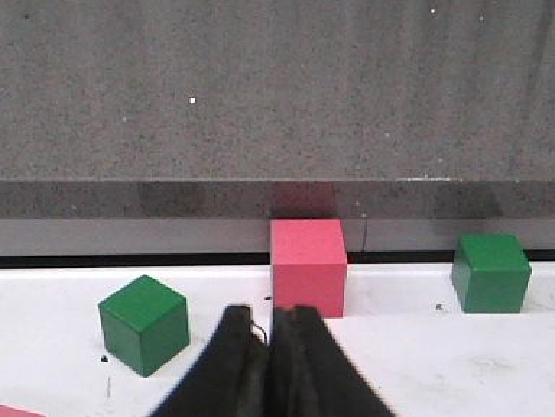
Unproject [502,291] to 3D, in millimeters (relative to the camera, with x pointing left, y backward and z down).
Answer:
(-186, -589, 69)

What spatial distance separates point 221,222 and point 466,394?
0.247m

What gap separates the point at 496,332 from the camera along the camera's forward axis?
585 mm

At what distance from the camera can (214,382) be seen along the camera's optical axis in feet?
0.300

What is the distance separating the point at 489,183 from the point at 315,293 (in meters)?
0.176

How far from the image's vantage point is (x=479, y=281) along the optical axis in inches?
22.95

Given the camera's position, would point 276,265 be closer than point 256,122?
Yes

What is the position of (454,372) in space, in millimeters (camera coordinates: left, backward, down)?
(-136, -549, 126)

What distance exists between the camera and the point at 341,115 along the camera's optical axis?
695 millimetres

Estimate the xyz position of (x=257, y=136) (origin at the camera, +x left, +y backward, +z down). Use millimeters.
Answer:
(18, -657, -67)

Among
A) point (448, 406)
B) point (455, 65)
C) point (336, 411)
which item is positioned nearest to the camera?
point (336, 411)

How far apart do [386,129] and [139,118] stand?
0.779ft

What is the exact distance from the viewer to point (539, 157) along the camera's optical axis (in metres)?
0.635

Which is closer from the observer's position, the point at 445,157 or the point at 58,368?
the point at 58,368

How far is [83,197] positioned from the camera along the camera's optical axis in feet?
1.979

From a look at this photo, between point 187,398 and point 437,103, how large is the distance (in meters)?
0.669

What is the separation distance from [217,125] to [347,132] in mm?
124

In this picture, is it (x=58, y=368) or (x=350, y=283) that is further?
(x=350, y=283)

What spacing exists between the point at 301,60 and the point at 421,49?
0.486 feet

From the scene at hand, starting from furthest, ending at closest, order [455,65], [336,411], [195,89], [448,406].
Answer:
[455,65]
[195,89]
[448,406]
[336,411]

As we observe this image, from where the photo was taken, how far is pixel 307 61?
0.805 m

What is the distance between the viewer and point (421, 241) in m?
0.645

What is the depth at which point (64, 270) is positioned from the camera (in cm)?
64.3
